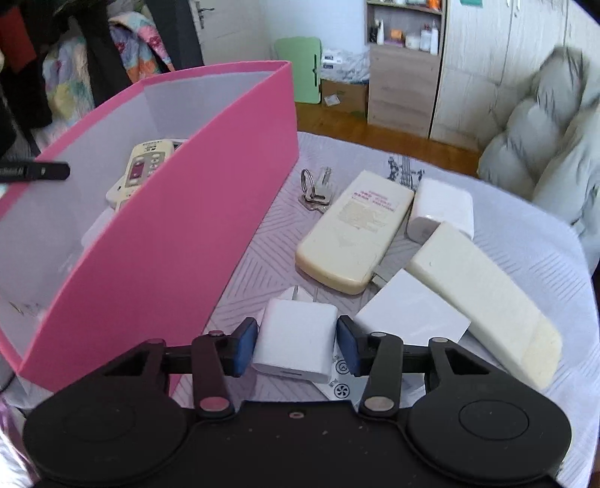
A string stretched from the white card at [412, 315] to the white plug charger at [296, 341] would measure 3 inches.
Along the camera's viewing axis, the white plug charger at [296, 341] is 5 inches out.
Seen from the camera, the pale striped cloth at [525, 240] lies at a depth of 8 inches.
